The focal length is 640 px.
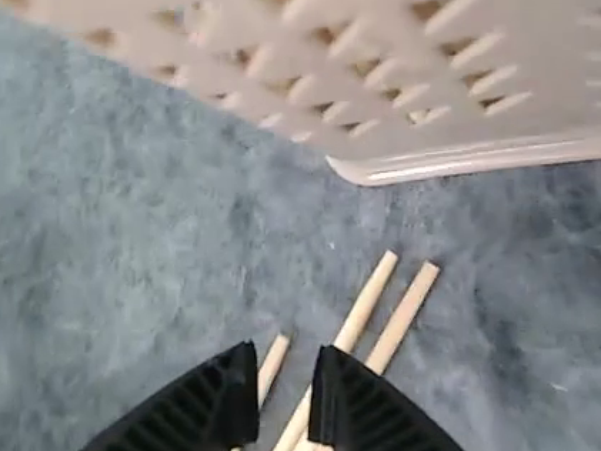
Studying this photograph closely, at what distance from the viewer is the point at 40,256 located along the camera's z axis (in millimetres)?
271

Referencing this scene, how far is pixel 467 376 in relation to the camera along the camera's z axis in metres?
0.18

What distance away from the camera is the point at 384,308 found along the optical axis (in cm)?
19.0

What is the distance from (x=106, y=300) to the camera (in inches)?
9.74

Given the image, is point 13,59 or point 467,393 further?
point 13,59

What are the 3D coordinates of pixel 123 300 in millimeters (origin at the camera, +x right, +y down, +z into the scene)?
(-67, 28, 243)

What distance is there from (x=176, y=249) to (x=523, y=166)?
0.12 m

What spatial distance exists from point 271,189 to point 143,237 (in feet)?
0.19

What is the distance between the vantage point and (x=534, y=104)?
14.1cm

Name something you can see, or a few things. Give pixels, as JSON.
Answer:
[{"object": "basket wall", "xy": [431, 47]}]

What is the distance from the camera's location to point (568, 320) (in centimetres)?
16.6

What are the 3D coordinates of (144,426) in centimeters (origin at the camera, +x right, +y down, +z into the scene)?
(-2.5, 3.2, 10.1)

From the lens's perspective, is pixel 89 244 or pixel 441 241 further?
pixel 89 244

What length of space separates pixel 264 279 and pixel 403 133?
0.247 ft

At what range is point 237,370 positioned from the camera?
0.12 metres

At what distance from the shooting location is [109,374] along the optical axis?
24.0cm

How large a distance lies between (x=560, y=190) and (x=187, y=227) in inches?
4.95

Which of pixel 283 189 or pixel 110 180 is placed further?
pixel 110 180
